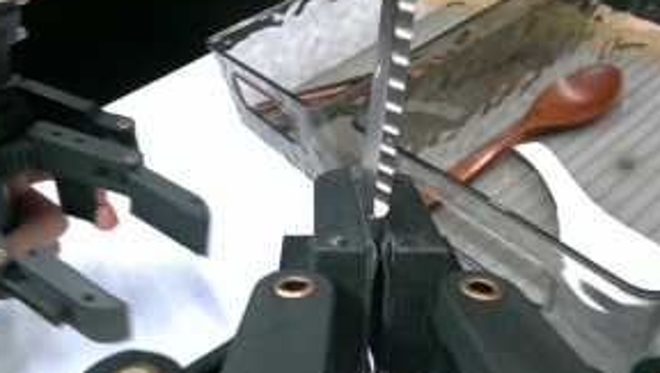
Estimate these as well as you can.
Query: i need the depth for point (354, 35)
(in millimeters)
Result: ~448 millimeters.
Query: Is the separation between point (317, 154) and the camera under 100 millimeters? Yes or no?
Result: No.
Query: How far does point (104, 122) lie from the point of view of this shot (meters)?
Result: ~0.215 meters.
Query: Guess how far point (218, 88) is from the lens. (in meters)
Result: ~0.472 meters.
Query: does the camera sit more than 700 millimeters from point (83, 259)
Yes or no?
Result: No.
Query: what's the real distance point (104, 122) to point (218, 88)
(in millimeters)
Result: ~265 millimeters.
